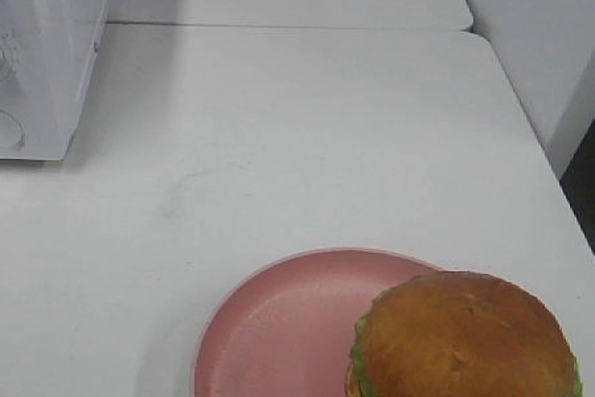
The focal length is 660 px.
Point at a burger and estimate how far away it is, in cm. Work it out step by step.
Location: (463, 340)
Edges: (346, 389), (571, 354)
Apparent span = √((571 − 346)² + (389 − 354)²) = 228 px
Physical span ≈ 10.4 cm
Depth = focal length × physical span / apparent span = 660 × 10.4 / 228 = 30.1 cm
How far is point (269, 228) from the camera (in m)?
0.490
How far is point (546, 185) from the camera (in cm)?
52.2
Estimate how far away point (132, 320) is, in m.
0.433
